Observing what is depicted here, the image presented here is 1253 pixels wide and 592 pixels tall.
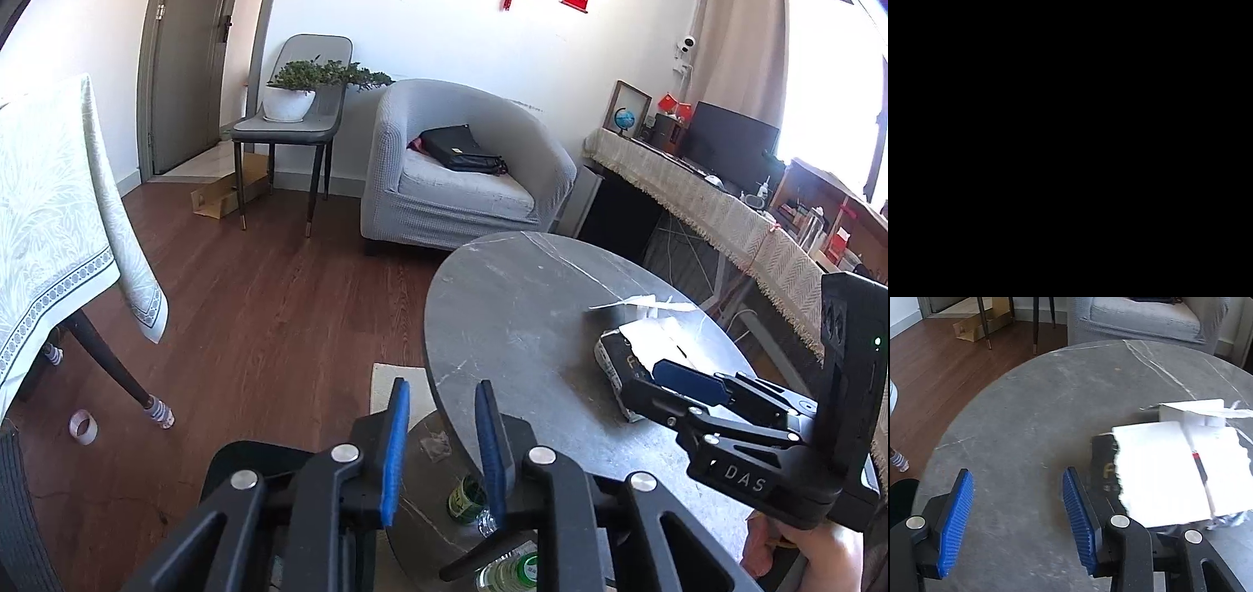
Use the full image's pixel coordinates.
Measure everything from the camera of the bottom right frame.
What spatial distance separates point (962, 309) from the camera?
6.334 feet

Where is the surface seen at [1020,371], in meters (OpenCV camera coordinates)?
(-0.061, -0.089, 0.297)

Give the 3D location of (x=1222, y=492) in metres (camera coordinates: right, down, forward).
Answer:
(0.097, 0.033, 0.140)

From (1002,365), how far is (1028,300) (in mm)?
651

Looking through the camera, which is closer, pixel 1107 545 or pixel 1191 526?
pixel 1107 545

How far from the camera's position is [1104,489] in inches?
6.18

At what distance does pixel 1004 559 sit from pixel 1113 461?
95 mm

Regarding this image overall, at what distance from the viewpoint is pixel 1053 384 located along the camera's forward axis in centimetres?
27.9

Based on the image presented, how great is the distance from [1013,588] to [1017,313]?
1.843 m

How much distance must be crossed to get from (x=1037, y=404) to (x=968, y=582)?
18.0cm

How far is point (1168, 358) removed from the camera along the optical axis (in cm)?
33.4

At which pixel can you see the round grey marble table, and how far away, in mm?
(1017,417), 242 mm

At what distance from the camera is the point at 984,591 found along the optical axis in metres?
0.135

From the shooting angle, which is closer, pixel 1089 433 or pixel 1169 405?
pixel 1169 405

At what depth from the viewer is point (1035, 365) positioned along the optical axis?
30.7 centimetres

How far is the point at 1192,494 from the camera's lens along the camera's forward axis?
0.141 m

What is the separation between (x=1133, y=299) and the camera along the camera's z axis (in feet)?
3.243

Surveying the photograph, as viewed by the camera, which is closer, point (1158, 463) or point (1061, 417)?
point (1158, 463)
